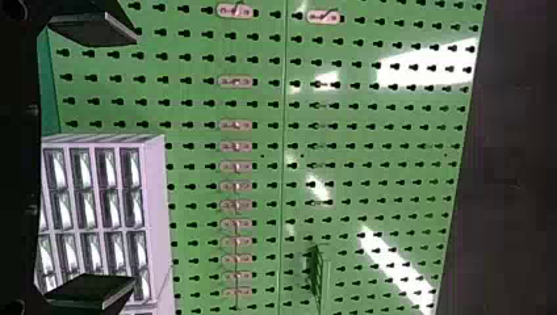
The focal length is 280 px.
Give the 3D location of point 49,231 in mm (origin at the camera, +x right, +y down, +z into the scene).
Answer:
(-415, 132, 511)

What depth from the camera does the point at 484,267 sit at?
0.948 metres

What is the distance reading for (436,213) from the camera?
793 millimetres

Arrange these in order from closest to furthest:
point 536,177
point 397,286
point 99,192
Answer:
point 99,192 → point 397,286 → point 536,177

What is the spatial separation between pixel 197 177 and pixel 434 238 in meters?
0.679

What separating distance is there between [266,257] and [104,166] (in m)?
0.447

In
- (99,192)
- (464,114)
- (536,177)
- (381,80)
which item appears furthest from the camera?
(536,177)

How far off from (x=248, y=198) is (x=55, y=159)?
39.6 cm

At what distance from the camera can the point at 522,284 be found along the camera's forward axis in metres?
0.987

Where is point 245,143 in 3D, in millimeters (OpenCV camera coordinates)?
(-77, -37, 678)

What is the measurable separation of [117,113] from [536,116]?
1157 mm

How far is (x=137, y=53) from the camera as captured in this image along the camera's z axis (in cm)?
62.2

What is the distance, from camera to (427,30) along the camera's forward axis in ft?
2.236

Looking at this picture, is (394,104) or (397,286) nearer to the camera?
(394,104)

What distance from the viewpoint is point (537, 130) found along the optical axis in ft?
2.811

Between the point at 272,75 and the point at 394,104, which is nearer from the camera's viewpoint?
the point at 272,75

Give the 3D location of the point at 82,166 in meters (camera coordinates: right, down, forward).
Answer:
(-0.341, 0.012, 0.492)

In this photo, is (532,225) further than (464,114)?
Yes

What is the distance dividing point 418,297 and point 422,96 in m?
0.592

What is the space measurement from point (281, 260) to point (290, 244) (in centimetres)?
5.1

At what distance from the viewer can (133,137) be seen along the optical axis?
0.589 metres

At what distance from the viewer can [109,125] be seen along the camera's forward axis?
62.9 cm

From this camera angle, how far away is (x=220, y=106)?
653 mm
